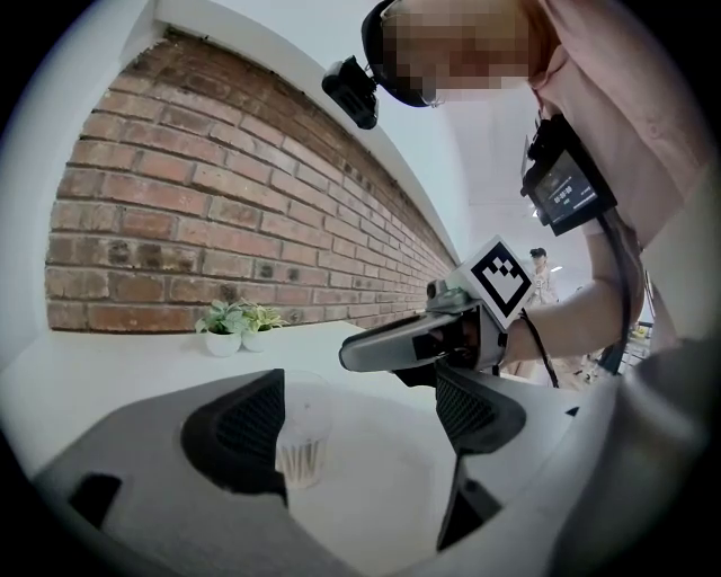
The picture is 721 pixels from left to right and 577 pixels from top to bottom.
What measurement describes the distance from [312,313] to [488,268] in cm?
47.9

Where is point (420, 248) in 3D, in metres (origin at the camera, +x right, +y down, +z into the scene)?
(0.451, -0.278, 1.197)

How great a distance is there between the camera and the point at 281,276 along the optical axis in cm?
42.0

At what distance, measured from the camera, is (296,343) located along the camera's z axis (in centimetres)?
36.2

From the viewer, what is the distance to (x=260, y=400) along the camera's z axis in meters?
0.075

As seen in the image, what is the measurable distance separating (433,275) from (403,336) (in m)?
1.585

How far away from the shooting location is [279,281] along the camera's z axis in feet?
1.374

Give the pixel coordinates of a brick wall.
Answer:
(204, 215)

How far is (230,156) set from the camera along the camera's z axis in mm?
265

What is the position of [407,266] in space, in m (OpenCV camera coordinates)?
(0.298, -0.123, 1.037)

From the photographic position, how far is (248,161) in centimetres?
30.1

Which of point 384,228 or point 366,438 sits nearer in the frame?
point 366,438

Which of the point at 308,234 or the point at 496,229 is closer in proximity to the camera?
the point at 308,234

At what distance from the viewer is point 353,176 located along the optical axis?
573mm

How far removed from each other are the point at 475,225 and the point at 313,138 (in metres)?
3.664

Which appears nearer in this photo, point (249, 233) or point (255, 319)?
point (255, 319)

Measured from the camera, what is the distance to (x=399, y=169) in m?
0.642

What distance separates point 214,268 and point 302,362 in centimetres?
26.6
